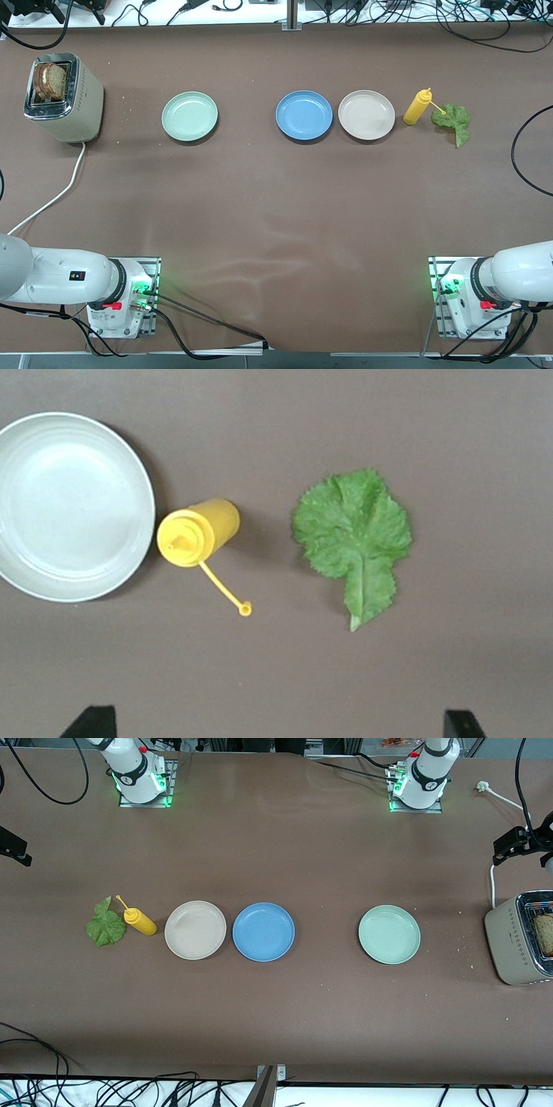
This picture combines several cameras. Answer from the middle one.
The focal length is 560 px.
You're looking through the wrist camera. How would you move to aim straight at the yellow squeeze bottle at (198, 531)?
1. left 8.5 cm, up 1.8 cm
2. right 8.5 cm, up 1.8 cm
1. left 8.5 cm, up 1.8 cm
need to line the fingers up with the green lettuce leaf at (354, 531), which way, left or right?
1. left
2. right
2. right
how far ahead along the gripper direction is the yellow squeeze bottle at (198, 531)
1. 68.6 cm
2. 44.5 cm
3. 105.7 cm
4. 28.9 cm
4. 28.9 cm
